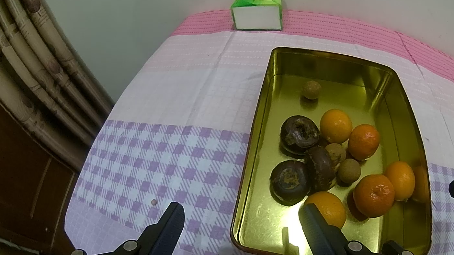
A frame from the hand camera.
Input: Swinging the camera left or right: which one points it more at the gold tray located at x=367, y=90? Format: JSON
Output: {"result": "right"}
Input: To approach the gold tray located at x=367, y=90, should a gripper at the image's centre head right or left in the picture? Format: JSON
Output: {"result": "right"}
